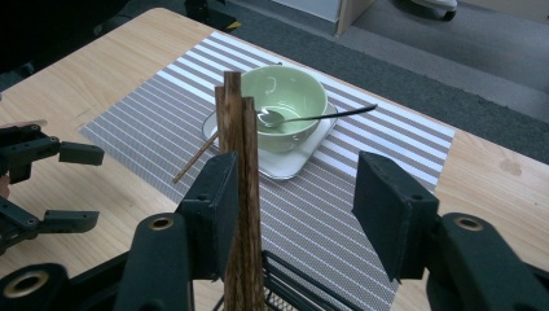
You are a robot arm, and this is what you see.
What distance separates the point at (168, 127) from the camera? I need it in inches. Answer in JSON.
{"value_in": 15.8}

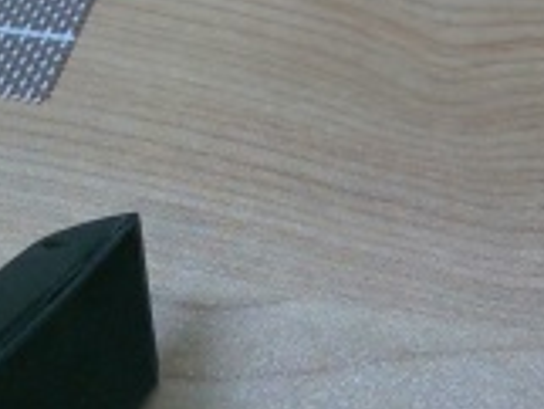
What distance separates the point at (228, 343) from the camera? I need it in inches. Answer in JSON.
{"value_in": 4.1}

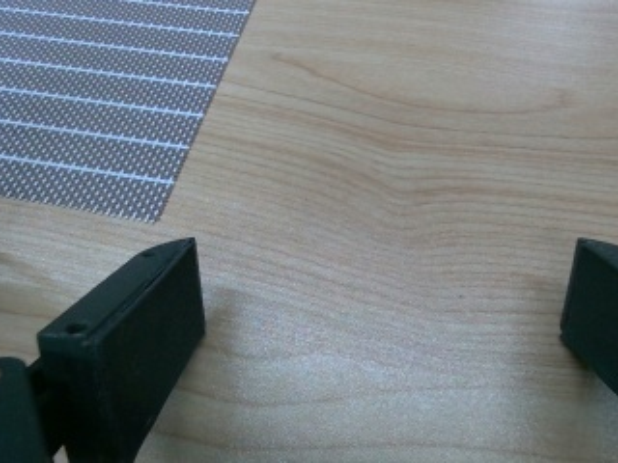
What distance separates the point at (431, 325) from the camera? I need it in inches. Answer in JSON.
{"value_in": 3.9}

